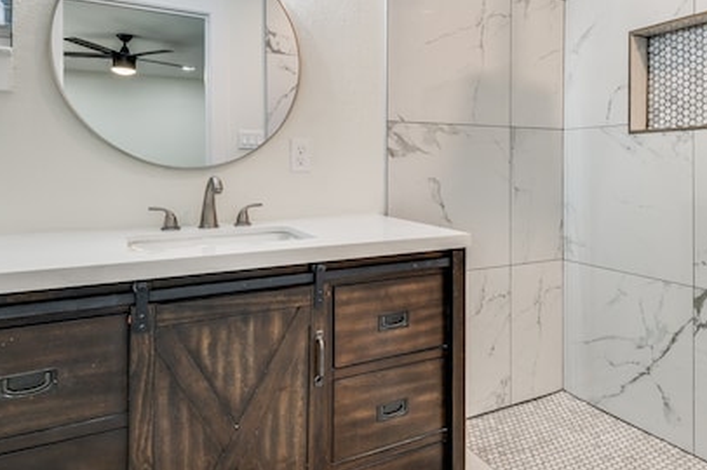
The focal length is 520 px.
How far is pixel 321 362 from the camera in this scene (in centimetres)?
143

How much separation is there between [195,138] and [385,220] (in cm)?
72

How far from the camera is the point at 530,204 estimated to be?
2.39 metres

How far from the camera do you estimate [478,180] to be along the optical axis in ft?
7.41

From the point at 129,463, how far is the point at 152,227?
0.74m

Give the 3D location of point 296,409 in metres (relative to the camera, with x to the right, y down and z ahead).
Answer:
(-0.14, 0.45, 1.42)

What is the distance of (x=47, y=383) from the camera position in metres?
1.18

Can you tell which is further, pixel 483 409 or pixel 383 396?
pixel 483 409

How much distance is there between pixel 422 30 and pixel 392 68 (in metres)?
0.22

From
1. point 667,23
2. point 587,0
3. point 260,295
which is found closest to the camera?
point 260,295

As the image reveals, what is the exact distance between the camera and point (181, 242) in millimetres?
1664

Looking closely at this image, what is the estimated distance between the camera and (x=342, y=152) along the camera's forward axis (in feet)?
6.59

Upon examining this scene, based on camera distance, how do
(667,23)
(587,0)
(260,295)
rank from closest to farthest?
(260,295), (667,23), (587,0)

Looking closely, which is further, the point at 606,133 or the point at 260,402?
the point at 606,133

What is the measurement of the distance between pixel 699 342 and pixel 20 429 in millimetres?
2140

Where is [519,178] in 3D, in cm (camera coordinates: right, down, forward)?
(78, -27, 235)

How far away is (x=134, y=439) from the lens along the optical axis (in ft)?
4.12

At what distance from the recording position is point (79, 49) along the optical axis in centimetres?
160

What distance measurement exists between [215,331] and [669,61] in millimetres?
2035

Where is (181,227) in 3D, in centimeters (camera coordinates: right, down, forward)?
(-55, -3, 176)

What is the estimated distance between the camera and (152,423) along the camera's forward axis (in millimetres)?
1268

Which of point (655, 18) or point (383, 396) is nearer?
point (383, 396)

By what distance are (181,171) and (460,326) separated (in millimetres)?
1037
